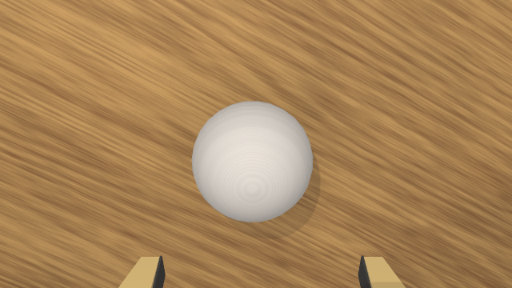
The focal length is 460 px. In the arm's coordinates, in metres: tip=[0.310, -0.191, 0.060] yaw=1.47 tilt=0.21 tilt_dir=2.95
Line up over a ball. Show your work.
Ball: pixel (252, 162)
Going straight down, the gripper lands at: (258, 160)
Gap right in the image ~ -0.003 m
Gap up in the image ~ 0.000 m
Image right, in the arm's axes = (cos(yaw), sin(yaw)) = (cos(1.47), sin(1.47)) = (0.101, 0.995)
Image up, in the arm's axes = (-sin(yaw), cos(yaw)) = (-0.995, 0.101)
Move = gap right * image right + gap up * image up = -0.003 * (0.101, 0.995) + 0.000 * (-0.995, 0.101) = (0.000, -0.003) m
Goal = tip + move = (0.310, -0.191) + (0.000, -0.003) = (0.310, -0.194) m
Length of the move = sqrt(0.000**2 + (-0.003)**2) = 0.003 m
Lined up to begin with (within 0.02 m)? 0.003 < 0.02, so yes
